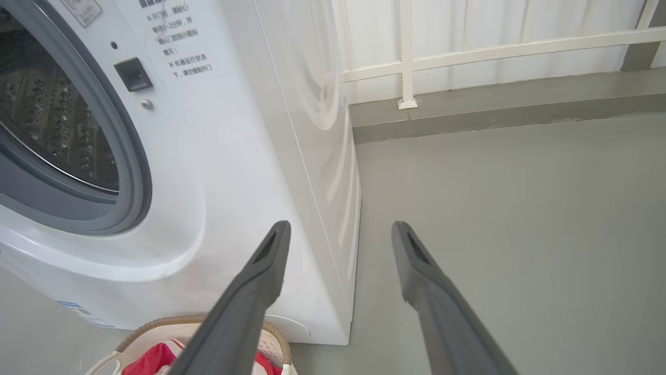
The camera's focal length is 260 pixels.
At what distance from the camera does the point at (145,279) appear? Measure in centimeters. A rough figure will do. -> Somewhere near 37 centimeters.
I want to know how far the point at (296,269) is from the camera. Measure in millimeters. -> It's roughly 300 millimeters from the lens.
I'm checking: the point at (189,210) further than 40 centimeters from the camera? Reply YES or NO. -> NO
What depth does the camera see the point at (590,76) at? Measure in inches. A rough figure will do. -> 36 inches or so.
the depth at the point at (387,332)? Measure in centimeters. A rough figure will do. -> The point at (387,332) sits about 45 centimeters away.
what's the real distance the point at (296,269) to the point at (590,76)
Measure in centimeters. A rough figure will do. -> Close to 131 centimeters.
